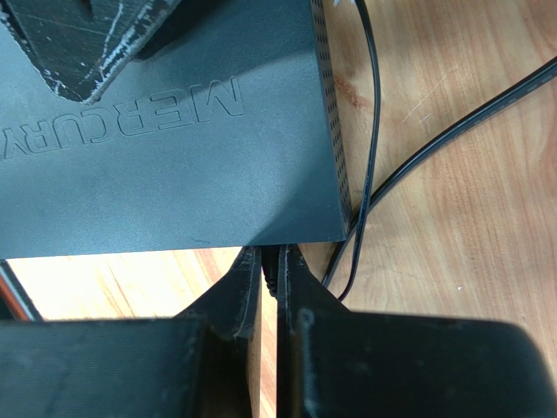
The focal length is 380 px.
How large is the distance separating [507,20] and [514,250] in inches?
2.91

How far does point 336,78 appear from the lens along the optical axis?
12.5 cm

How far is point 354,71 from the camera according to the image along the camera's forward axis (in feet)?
0.403

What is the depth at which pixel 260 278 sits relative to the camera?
4.19 inches

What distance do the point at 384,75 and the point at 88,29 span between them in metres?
0.087

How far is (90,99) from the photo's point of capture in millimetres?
97

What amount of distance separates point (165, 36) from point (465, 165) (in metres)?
0.104

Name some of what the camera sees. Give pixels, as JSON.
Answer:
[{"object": "small black plug", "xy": [269, 272]}, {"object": "thicker black cable", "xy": [510, 96]}, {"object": "thin black cord", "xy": [375, 124]}]

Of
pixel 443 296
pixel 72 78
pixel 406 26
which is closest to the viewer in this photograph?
pixel 72 78

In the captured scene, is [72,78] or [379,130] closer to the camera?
[72,78]

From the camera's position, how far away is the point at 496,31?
109mm

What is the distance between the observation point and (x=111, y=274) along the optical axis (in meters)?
0.187

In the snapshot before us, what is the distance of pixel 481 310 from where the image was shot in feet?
0.464

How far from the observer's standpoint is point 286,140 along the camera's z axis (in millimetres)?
113

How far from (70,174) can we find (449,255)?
0.469 feet

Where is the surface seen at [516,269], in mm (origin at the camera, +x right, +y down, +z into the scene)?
(84, 21, 132)

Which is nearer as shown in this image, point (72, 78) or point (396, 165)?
point (72, 78)

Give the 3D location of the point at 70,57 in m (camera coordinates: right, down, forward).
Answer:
(-0.048, -0.035, 0.084)
